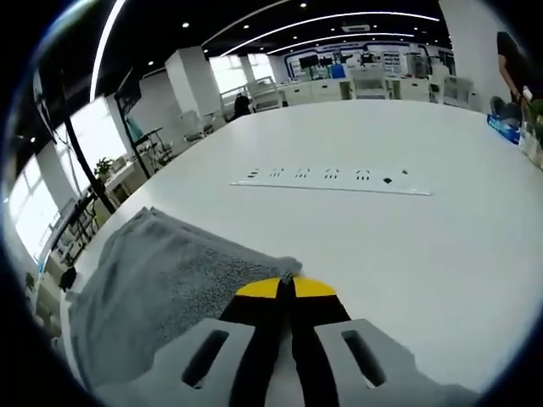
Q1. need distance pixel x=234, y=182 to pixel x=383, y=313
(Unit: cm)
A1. ~26.9 centimetres.

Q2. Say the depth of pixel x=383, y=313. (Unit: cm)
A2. ~8.8 centimetres.

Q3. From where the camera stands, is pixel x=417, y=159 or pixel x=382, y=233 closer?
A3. Pixel x=382, y=233.

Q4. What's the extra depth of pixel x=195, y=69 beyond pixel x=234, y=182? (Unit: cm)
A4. ~275.0 centimetres.

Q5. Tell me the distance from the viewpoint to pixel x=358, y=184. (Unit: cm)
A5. ~20.1 centimetres.

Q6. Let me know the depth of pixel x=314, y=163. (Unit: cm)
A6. ~26.9 centimetres.

